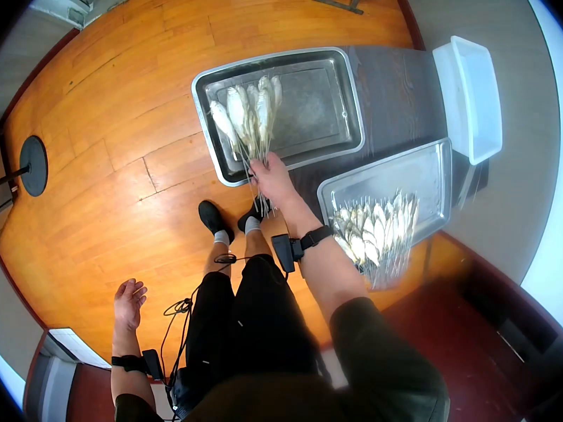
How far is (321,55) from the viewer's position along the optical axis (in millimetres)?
434

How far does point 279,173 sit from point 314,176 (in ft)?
0.617

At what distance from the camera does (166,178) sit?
3.113 feet

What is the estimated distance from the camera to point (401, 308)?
5.316ft

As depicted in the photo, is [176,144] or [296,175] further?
[176,144]

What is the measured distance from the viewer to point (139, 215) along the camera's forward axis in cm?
97.5

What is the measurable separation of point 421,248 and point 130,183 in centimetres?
222.9

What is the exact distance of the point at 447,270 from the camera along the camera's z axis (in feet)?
5.169

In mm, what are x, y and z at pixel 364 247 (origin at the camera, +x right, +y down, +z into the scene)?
(261, 114, 637)

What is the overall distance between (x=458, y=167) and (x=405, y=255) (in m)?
0.473

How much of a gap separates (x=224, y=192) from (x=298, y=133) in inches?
24.64

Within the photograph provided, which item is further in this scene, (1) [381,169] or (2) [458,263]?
(2) [458,263]

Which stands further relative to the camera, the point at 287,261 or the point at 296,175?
the point at 296,175

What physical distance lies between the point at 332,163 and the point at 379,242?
1.020 feet

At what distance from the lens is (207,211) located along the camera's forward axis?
3.395 ft

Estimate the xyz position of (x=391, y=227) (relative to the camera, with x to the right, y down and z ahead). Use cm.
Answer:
(37.5, 5.8, 67.0)

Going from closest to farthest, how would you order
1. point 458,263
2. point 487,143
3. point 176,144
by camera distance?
point 487,143
point 176,144
point 458,263

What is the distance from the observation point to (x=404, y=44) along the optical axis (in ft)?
2.812

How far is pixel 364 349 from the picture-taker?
22.7 cm

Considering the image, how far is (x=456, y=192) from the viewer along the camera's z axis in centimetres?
75.3

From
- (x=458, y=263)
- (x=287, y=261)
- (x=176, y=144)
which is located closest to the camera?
(x=287, y=261)

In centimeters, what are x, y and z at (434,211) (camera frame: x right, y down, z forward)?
(65.8, 0.1, 76.1)

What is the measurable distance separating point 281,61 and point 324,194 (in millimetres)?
393
